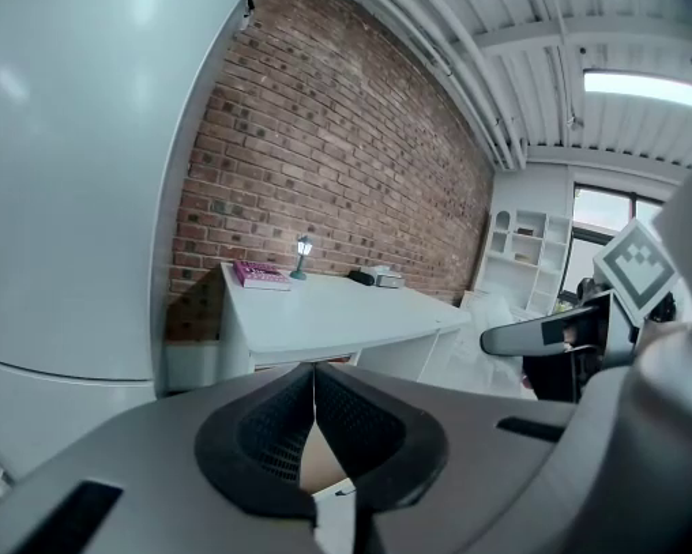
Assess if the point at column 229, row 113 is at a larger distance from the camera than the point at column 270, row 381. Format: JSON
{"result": true}
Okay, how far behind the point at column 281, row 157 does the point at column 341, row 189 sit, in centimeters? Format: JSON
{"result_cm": 25.0}
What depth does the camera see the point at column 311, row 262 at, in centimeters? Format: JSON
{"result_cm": 103.7}
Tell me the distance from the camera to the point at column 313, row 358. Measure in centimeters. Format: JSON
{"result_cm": 50.0}
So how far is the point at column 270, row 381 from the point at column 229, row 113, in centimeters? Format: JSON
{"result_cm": 93.8}
